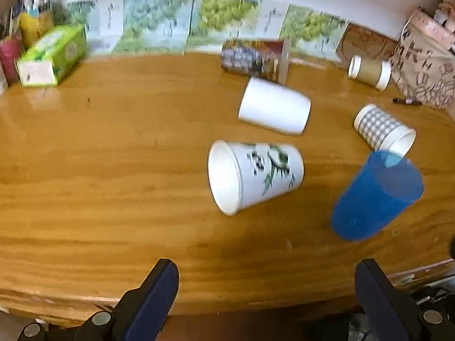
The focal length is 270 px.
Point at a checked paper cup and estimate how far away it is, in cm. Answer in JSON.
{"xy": [383, 129], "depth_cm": 36.9}
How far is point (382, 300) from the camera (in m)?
0.080
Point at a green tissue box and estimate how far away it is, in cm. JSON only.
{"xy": [51, 56], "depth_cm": 29.0}
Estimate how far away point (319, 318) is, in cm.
83.8
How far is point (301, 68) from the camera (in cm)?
50.9
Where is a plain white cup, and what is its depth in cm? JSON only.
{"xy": [274, 107], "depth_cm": 33.5}
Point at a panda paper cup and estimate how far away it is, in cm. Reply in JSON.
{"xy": [254, 174], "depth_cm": 24.5}
